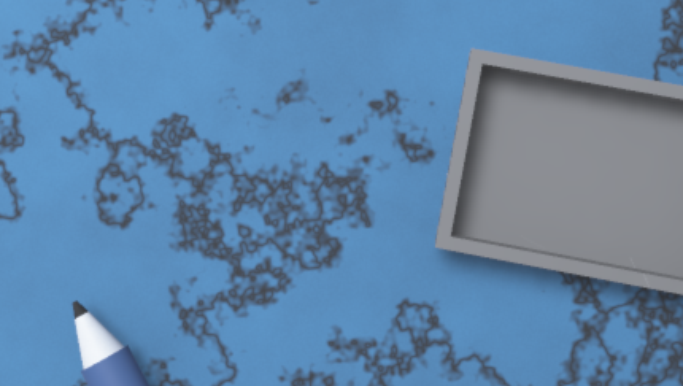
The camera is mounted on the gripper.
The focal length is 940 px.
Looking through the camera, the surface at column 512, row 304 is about 319 mm away.
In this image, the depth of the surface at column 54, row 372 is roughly 336 mm.
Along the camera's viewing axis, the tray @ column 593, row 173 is 312 mm out.
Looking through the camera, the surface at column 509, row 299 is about 319 mm away.
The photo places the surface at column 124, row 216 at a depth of 331 mm.
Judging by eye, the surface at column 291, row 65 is 323 mm from the camera.
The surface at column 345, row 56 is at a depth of 321 mm.
